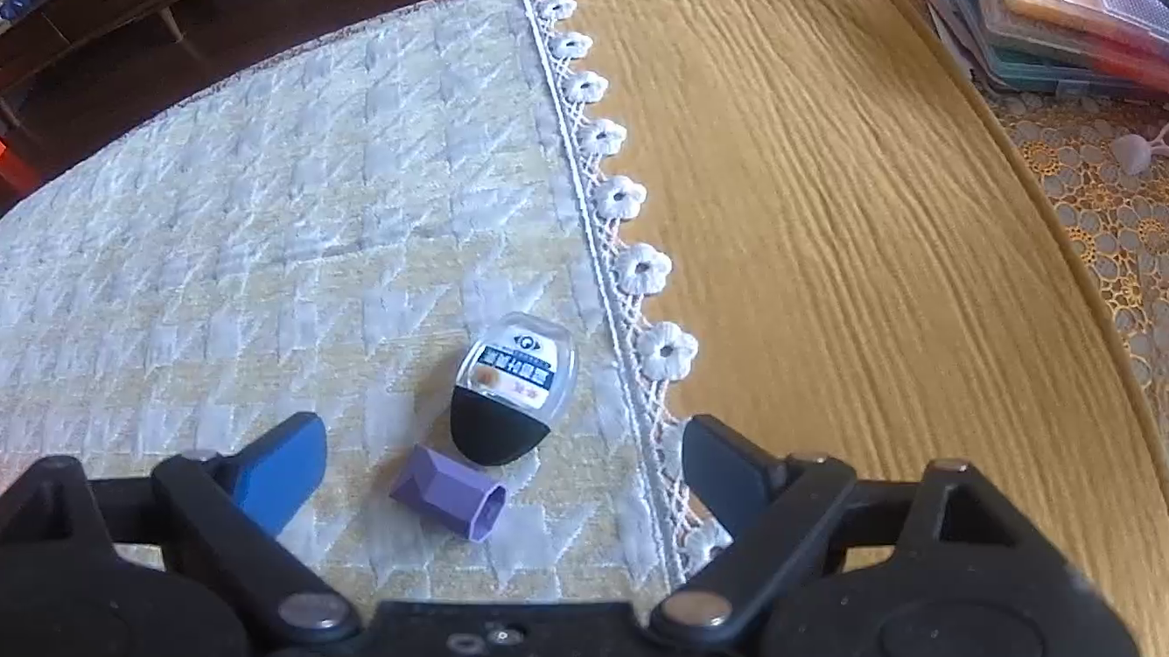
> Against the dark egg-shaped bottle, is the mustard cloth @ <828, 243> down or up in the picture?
up
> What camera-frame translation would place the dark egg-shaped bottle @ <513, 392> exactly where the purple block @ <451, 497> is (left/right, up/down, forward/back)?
1.9 centimeters left / 3.2 centimeters down / 1.3 centimeters back
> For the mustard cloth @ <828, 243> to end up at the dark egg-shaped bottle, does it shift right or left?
left
